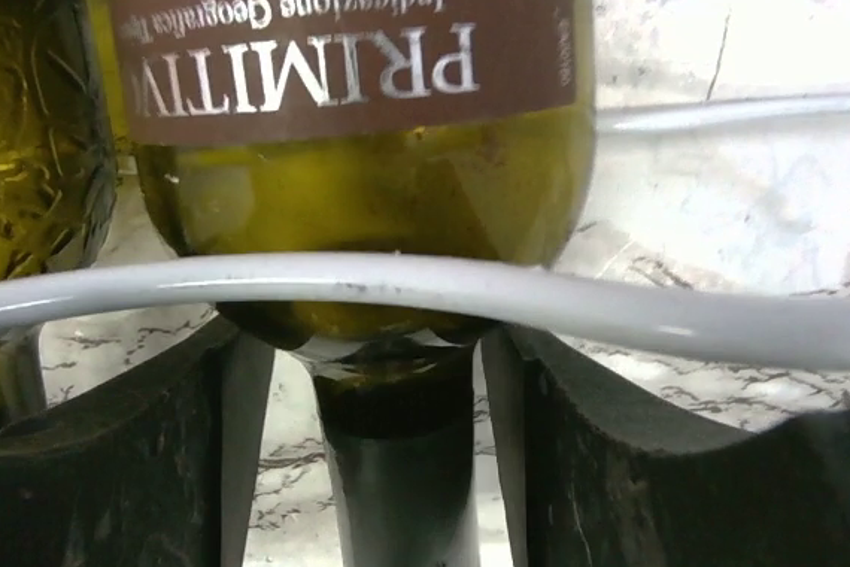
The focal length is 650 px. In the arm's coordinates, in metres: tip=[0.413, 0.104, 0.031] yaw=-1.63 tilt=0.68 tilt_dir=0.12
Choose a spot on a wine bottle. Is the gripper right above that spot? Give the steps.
Wine bottle: pixel (351, 0)
Spot straight below the gripper: (381, 304)
Error right in the picture ≈ 0.010 m, after correcting for the viewing angle (in raw pixels, the point is left of the landing spot)
Error up in the picture ≈ 0.058 m
Picture right, in the arm's axes = (cos(yaw), sin(yaw)) = (cos(-1.63), sin(-1.63)) = (-0.059, -0.998)
Picture up, in the arm's axes = (-sin(yaw), cos(yaw)) = (0.998, -0.059)
Move = error right × picture right + error up × picture up = 0.010 × (-0.059, -0.998) + 0.058 × (0.998, -0.059) = (0.057, -0.013) m
New position = tip + move = (0.413, 0.104) + (0.057, -0.013) = (0.470, 0.091) m
Length of the move = √(0.057² + (-0.013)²) = 0.058 m
Lined up (within 0.02 m)? 0.058 ≥ 0.02, so no
